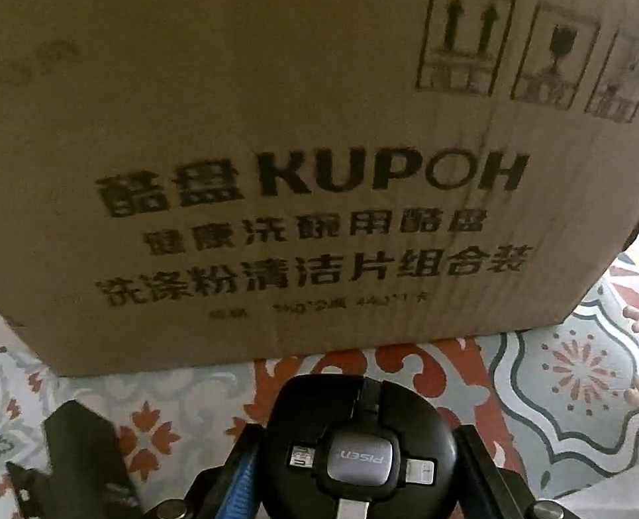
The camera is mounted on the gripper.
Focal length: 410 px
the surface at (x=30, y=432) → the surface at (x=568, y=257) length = 22.8 centimeters.
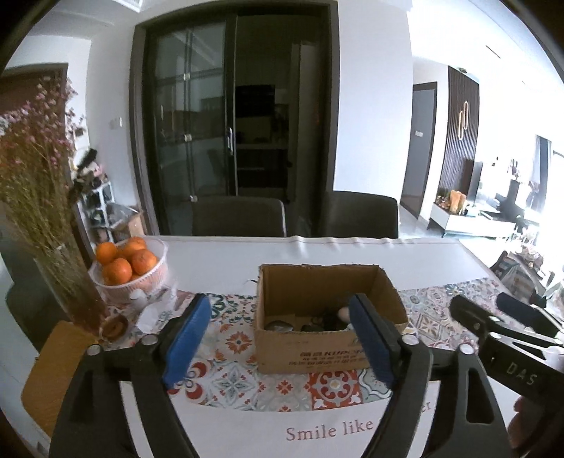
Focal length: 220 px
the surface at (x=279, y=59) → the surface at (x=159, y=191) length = 148.5 centimeters.
